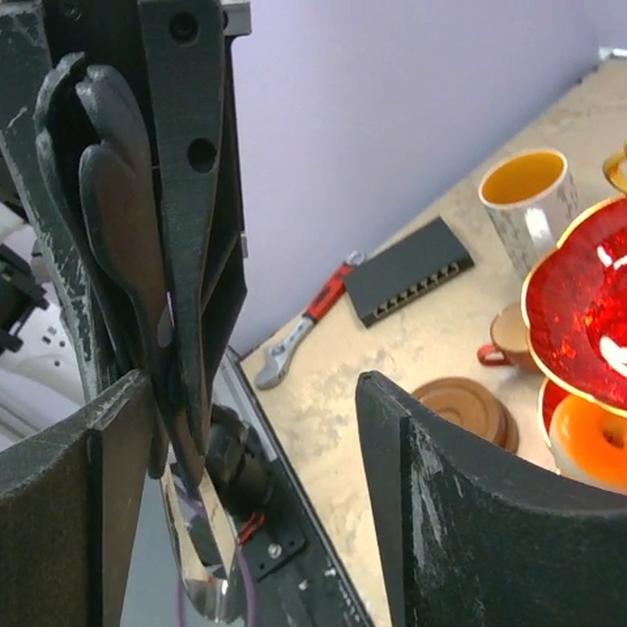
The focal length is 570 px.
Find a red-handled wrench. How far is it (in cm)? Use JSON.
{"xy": [310, 316], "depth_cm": 82.0}
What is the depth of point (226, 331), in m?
0.188
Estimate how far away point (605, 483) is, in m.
0.320
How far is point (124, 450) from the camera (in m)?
0.116
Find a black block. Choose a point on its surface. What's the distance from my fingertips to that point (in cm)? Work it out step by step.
Where the fingertips would meet: at (254, 380), depth ≈ 15.0 cm
Black block: at (408, 267), depth ≈ 74.4 cm
Ahead = object depth − fingertip depth = 74.4 − 15.0 = 59.4 cm
Right of the fingertips ≈ 19.5 cm
Down from the fingertips ≈ -8.8 cm
Total distance = √(ahead² + right² + down²) = √(59.4² + 19.5² + (-8.8)²) = 63.1 cm
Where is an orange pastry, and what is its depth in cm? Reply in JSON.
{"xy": [610, 444], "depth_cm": 32.9}
